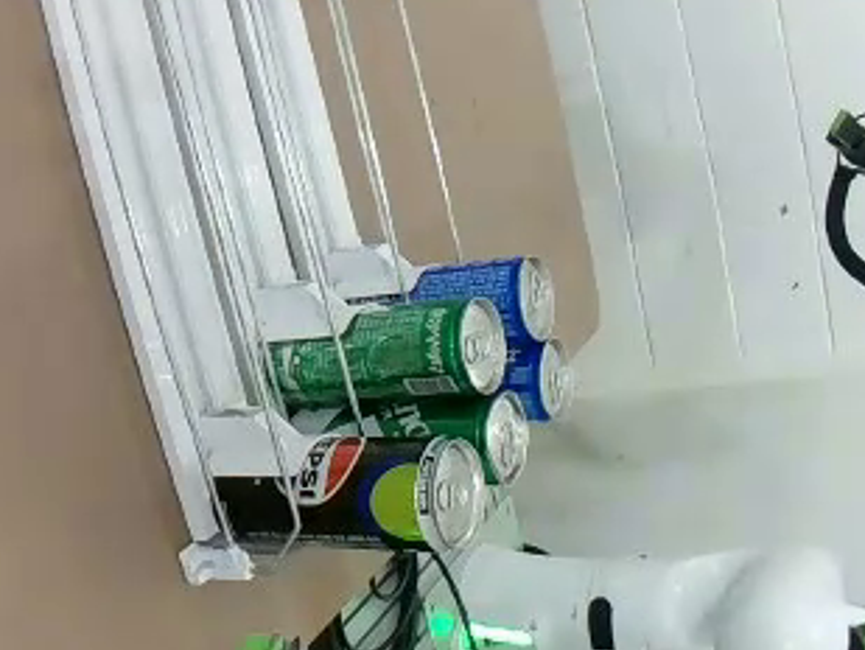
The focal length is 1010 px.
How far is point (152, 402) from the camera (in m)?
0.505
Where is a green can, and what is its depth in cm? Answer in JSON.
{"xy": [410, 348], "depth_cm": 51.8}
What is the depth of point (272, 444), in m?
0.509
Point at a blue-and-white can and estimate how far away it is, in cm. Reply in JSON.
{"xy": [516, 281], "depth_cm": 57.5}
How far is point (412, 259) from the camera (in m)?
0.755
